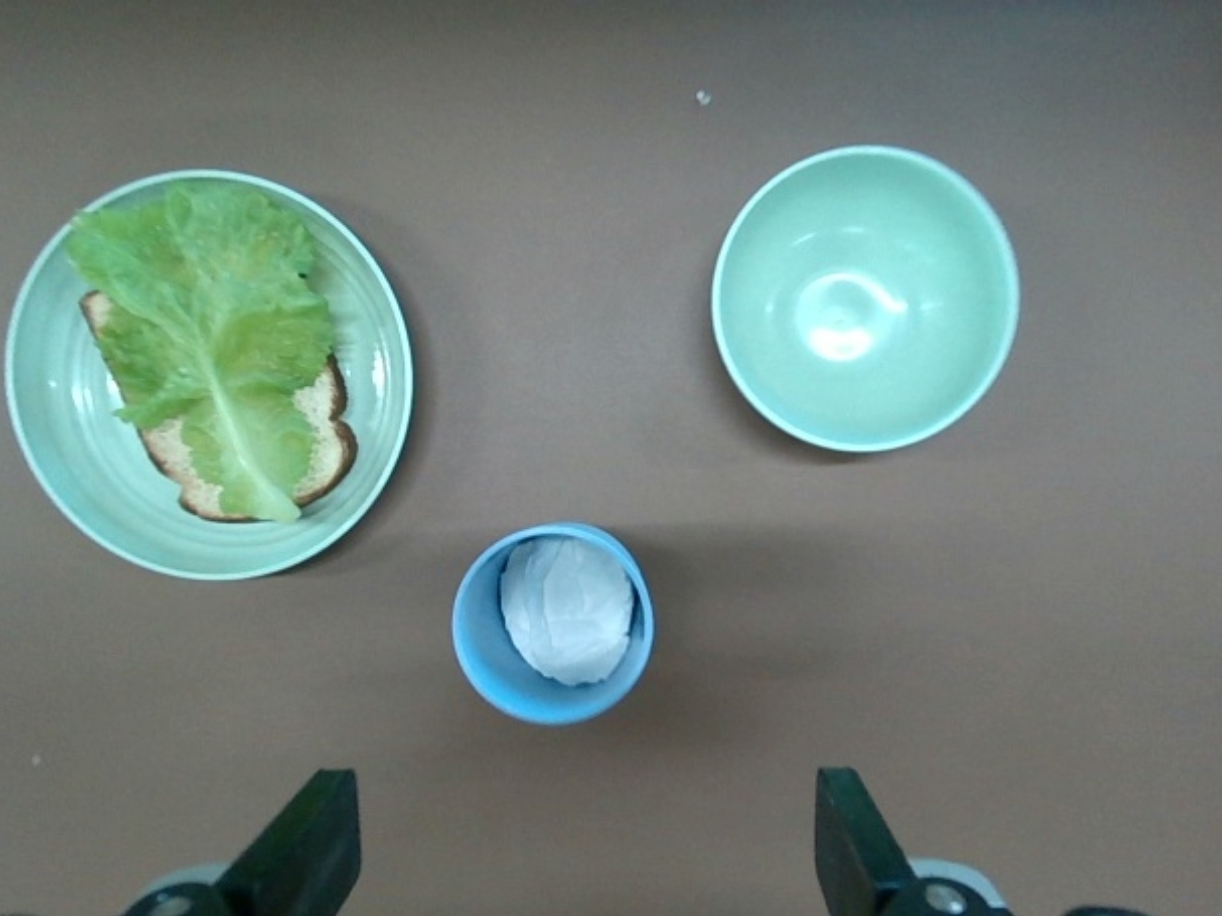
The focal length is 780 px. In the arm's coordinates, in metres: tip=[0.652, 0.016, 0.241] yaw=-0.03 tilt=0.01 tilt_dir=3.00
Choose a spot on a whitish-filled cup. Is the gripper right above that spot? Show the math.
Whitish-filled cup: pixel (554, 623)
Going straight down, the gripper lands at: (622, 590)
Offset right in the picture ≈ -0.032 m
Offset up in the picture ≈ -0.015 m
Picture right, in the arm's axes = (cos(yaw), sin(yaw)) = (cos(-0.03), sin(-0.03)) = (1.000, -0.030)
Picture up, in the arm's axes = (-sin(yaw), cos(yaw)) = (0.030, 1.000)
Move = offset right × picture right + offset up × picture up = -0.032 × (1.000, -0.030) + (-0.015) × (0.030, 1.000) = (-0.032, -0.014) m
New position = tip + move = (0.652, 0.016) + (-0.032, -0.014) = (0.620, 0.002) m
Length of the move = √((-0.032)² + (-0.014)²) = 0.035 m
Lined up (within 0.02 m)? 0.035 ≥ 0.02, so no
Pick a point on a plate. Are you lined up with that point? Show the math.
Plate: pixel (373, 363)
Going straight down, the gripper lands at: (622, 590)
Offset right in the picture ≈ -0.126 m
Offset up in the picture ≈ 0.110 m
Picture right, in the arm's axes = (cos(yaw), sin(yaw)) = (cos(-0.03), sin(-0.03)) = (1.000, -0.030)
Picture up, in the arm's axes = (-sin(yaw), cos(yaw)) = (0.030, 1.000)
Move = offset right × picture right + offset up × picture up = -0.126 × (1.000, -0.030) + 0.110 × (0.030, 1.000) = (-0.123, 0.114) m
New position = tip + move = (0.652, 0.016) + (-0.123, 0.114) = (0.529, 0.130) m
Length of the move = √((-0.123)² + 0.114²) = 0.168 m
Lined up (within 0.02 m)? 0.168 ≥ 0.02, so no
